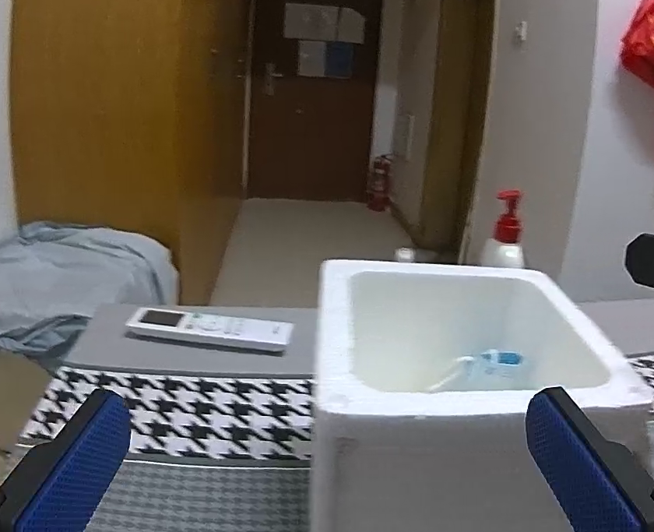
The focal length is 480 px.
What is the depth value of the spot at pixel (585, 88)? Answer in m.
Approximately 1.31 metres
Are the camera and the spot at pixel (226, 127) separated by more than 2 metres? (yes/no)
Yes
Which is closest to the camera between the spot at pixel (488, 401) and the spot at pixel (56, 244)?
The spot at pixel (488, 401)
Camera-wise, the spot at pixel (170, 89) or the spot at pixel (436, 38), which is closer?
The spot at pixel (170, 89)
Along the viewing direction, how far away is the spot at pixel (4, 147)? Answer in m.
Approximately 1.24 metres
Work out how far the spot at pixel (4, 147) is from the spot at pixel (585, 88). Answer in m.
Approximately 1.88 metres
